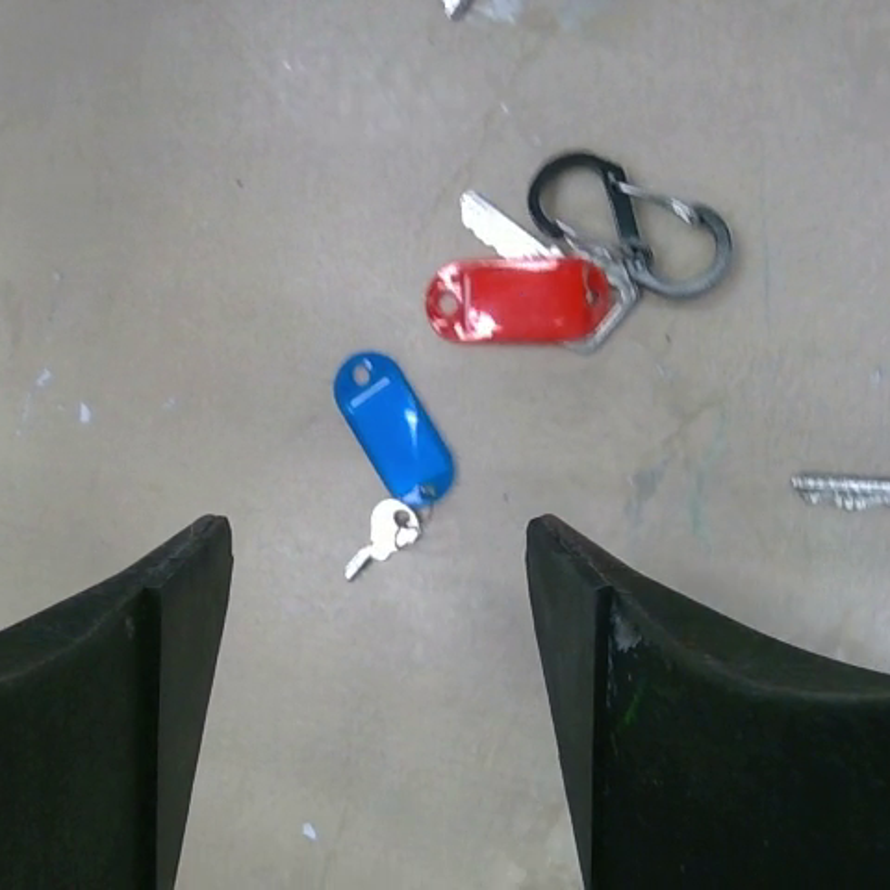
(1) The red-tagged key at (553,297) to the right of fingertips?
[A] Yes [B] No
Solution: A
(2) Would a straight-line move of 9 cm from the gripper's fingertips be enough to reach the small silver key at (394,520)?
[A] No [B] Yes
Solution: B
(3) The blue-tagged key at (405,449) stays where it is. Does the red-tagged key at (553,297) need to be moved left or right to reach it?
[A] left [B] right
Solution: A
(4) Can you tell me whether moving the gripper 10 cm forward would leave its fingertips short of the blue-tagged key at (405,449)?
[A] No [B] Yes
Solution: A
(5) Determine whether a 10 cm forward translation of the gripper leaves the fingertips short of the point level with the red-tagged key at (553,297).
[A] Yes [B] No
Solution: B
